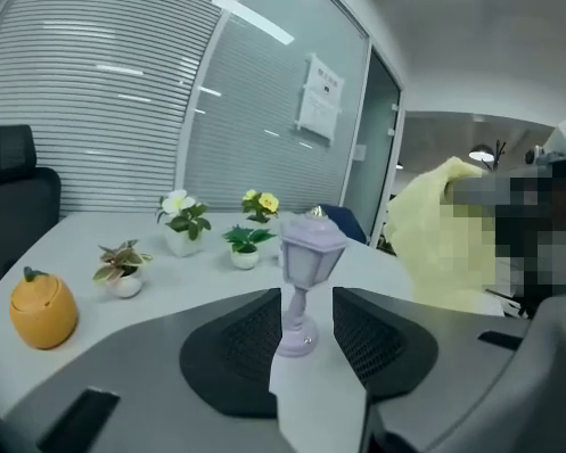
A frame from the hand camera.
Point to a lamp. -> column 308, row 280
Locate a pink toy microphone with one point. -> Not found
